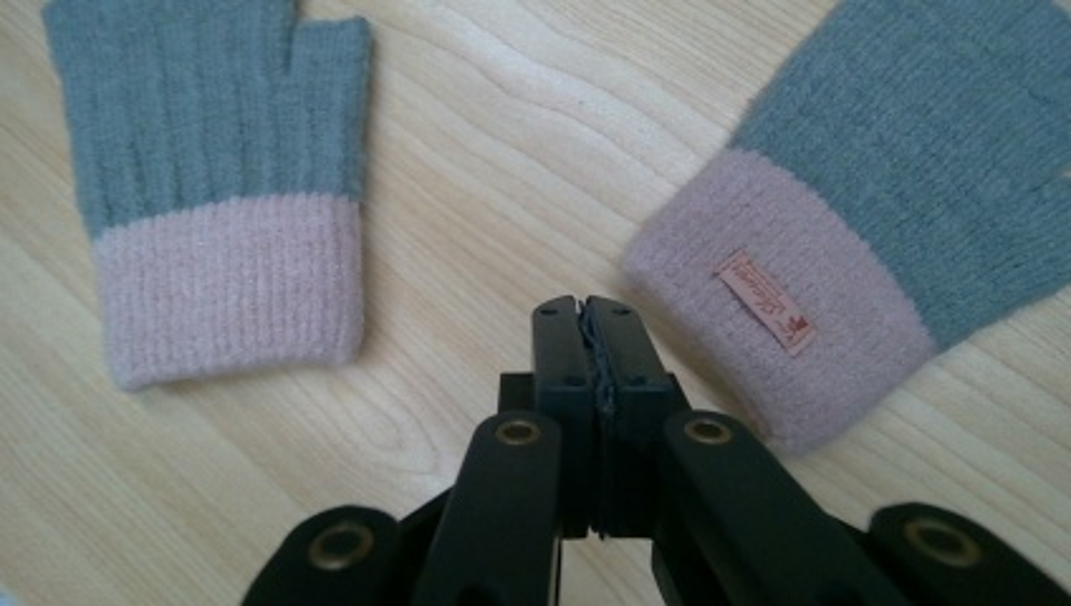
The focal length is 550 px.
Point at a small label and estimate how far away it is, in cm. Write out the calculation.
Position in the image: (766, 301)
Endpoints: (728, 258), (806, 344)
Size in pixels = √((806 - 728)² + (344 - 258)²) = 116 px
Actual size ≈ 3.1 cm
Depth = focal length × actual size / size in pixels = 550 × 3.1 / 116 = 14.7 cm
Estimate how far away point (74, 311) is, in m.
0.184
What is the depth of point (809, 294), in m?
0.153
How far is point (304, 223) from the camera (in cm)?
17.2
